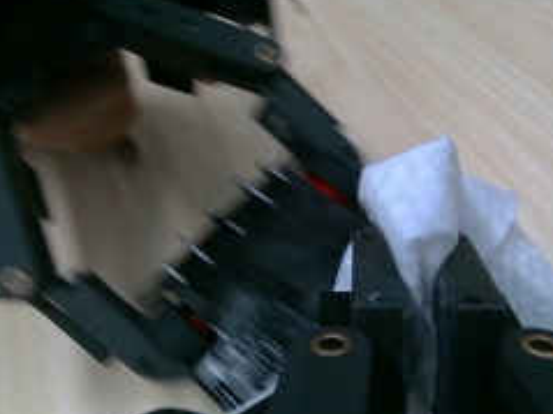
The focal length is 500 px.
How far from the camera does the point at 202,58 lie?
0.483 feet

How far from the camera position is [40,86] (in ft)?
0.47

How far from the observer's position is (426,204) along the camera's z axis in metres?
0.09

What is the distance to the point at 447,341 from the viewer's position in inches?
2.75

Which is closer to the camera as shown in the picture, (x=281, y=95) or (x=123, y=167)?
(x=281, y=95)

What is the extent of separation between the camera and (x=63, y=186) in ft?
0.74

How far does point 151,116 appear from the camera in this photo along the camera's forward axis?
0.24m

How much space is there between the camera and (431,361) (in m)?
0.08

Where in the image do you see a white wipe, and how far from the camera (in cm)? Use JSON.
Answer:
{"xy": [422, 197], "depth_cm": 8.7}

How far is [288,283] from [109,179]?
0.13 m

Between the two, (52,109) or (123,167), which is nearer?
(52,109)

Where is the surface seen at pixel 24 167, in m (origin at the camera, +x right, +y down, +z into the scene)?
(-0.062, -0.010, 0.138)

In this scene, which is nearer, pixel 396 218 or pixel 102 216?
pixel 396 218

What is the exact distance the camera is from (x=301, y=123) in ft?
0.48

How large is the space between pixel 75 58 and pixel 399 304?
11.5cm

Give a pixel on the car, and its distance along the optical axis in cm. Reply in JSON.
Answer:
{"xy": [260, 262], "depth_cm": 13.0}

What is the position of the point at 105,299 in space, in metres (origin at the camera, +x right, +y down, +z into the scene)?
(-0.042, 0.023, 0.131)

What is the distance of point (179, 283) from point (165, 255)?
57 mm
